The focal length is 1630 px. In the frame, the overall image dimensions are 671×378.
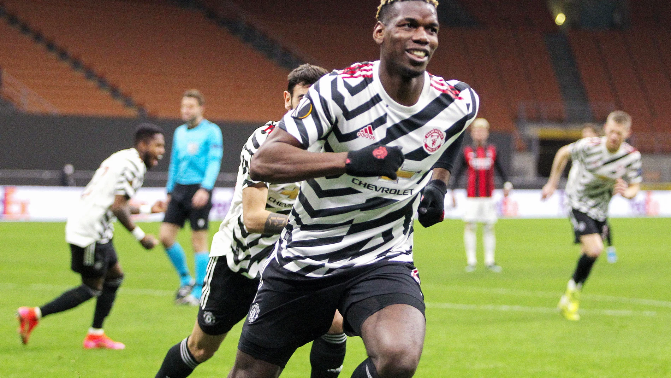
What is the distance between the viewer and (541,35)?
3076 inches

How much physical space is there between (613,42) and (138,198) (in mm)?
43627

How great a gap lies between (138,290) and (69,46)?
123 ft

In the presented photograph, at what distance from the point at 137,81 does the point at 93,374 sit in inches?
1817

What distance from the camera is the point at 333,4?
73750 mm

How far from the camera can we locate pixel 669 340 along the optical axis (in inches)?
570

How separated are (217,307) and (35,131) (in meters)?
36.7

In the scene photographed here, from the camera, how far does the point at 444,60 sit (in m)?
71.4

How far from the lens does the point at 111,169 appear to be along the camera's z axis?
13.6 meters

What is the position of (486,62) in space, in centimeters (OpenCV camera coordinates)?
(685, -571, 7369)

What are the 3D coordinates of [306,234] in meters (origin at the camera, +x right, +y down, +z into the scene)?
(-0.13, 0.20, 7.04)

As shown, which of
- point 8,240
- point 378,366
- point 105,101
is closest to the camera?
point 378,366

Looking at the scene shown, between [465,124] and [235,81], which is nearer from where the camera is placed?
[465,124]

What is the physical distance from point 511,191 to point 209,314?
40362 millimetres

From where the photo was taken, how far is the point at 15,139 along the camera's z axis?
44031 mm

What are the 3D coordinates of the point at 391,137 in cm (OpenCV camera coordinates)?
(23, -21, 672)

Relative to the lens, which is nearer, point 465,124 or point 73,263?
point 465,124

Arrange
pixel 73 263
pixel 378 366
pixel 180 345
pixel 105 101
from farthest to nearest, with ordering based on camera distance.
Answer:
pixel 105 101
pixel 73 263
pixel 180 345
pixel 378 366

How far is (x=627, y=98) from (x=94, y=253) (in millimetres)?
63611

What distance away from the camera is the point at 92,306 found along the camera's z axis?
59.5ft

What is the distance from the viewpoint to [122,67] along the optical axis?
190 ft

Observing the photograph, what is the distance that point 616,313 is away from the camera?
17.6 metres

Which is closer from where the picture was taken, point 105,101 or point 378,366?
point 378,366
